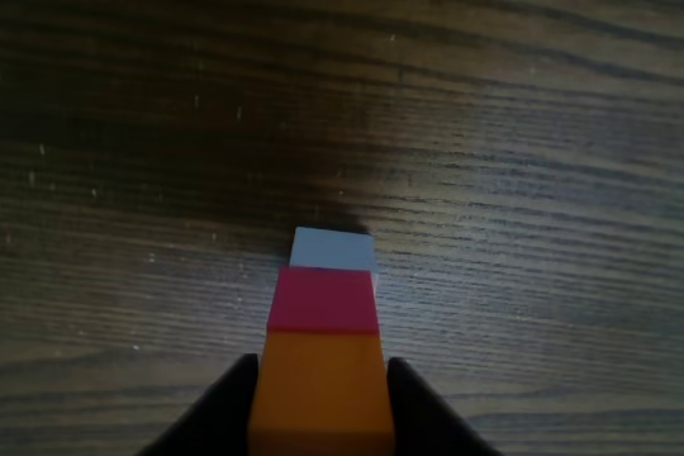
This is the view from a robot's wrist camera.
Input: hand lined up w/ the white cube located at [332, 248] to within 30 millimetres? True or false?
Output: true
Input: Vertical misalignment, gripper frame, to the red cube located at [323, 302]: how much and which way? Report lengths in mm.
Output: 13 millimetres up
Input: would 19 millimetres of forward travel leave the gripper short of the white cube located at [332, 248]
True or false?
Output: true
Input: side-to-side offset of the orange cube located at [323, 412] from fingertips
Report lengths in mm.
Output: 2 millimetres right
